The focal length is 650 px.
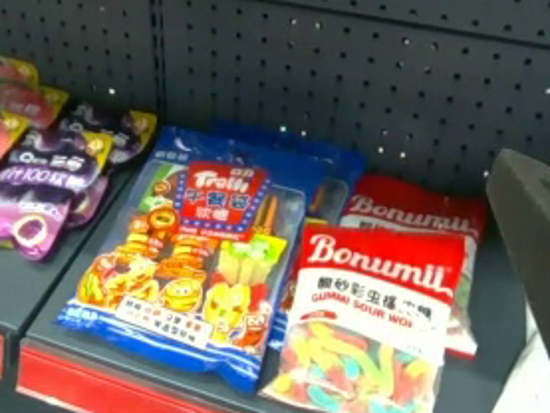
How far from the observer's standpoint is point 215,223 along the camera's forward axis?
21.64 inches

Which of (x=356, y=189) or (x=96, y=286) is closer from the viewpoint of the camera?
(x=96, y=286)

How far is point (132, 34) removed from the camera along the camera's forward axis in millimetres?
646

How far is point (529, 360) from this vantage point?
1.643 feet

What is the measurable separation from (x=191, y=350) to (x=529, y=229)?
38.1cm

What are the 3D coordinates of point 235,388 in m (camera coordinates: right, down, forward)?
(-0.031, 0.132, 0.473)

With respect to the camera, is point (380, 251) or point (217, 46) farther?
point (217, 46)

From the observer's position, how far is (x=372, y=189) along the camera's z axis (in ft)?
2.137

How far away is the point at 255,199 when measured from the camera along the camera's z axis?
574 mm

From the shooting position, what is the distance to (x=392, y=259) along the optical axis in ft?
1.751

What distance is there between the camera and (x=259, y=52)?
62.3 centimetres

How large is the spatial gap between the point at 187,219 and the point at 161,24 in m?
0.211

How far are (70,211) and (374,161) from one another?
0.998ft

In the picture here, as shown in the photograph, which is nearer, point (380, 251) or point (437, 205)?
point (380, 251)

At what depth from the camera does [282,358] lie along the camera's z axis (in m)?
0.482

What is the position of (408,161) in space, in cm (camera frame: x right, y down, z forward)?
(12.6, -4.4, 66.0)

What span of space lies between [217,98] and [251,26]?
0.300ft

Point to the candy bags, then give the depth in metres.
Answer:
[209, 257], 0.524 metres
